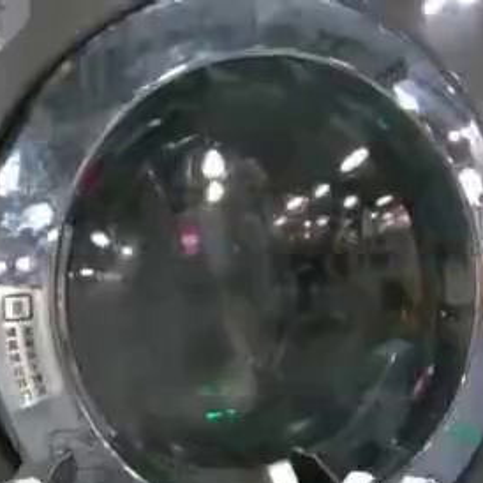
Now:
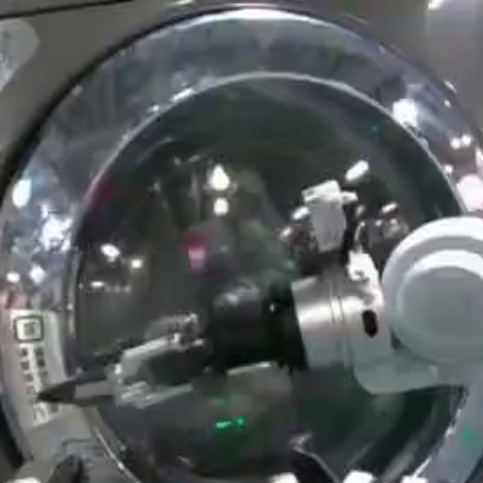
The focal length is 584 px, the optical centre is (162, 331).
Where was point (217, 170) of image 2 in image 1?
[211, 155]
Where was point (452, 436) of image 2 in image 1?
[446, 432]
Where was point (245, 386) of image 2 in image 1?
[236, 376]
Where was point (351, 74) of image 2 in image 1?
[351, 54]
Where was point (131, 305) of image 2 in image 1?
[122, 292]
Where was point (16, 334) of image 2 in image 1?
[4, 312]
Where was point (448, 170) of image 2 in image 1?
[450, 160]
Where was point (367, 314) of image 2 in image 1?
moved
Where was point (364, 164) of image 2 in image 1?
[363, 152]
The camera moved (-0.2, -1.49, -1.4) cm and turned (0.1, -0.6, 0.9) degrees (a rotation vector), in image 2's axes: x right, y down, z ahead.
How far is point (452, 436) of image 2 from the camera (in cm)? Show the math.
Match in image 1: (446, 432)
Lens distortion: small
Corrected for the turn = (446, 432) rotated by (-0.1, 0.6, -0.9) degrees = (455, 429)
Parallax in y = 429 - 436 = -7 px, too small to triangulate
Estimated depth ≈ 59.2 cm
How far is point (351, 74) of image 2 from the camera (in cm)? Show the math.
Match in image 1: (351, 54)
Lens distortion: small
Corrected for the turn = (351, 54) rotated by (-0.1, 0.6, -0.9) degrees = (353, 51)
Parallax in y = 51 - 74 = -23 px
Pixels from centre = 51 - 331 = -280 px
Depth = (focal length · move down - pixels from centre · move ahead) / parallax = (584 · (-1.49) - (-280) · (-1.4)) / (-23) = (-870.16 - 392) / (-23) = -1262.16 / (-23) = 54.9 cm
